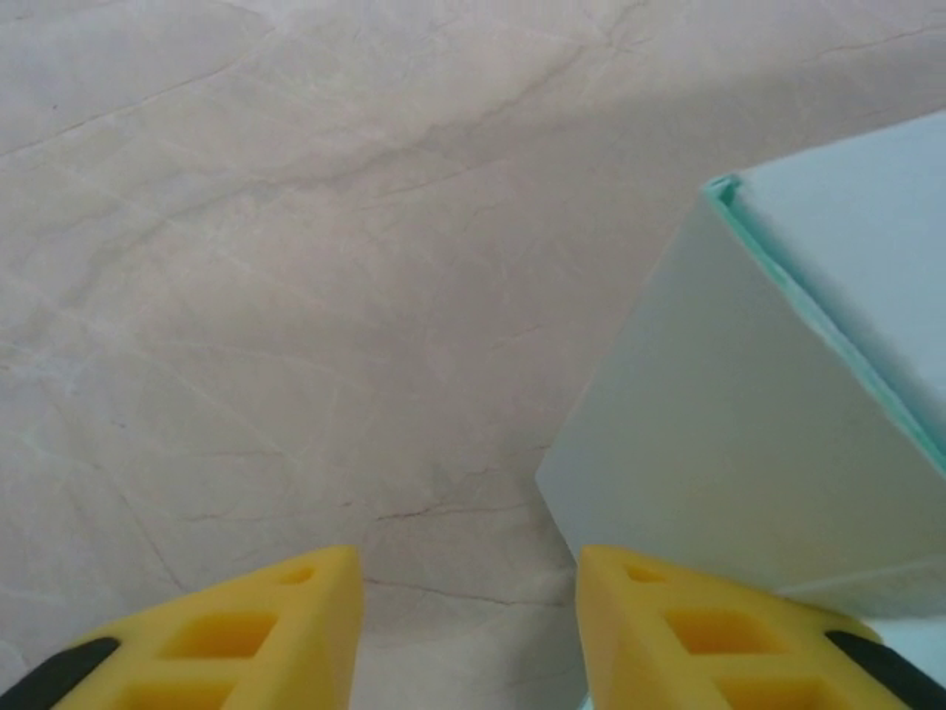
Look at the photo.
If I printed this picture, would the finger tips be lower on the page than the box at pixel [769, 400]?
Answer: yes
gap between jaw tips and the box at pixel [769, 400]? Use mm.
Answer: approx 53 millimetres
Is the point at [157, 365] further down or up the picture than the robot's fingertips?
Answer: up
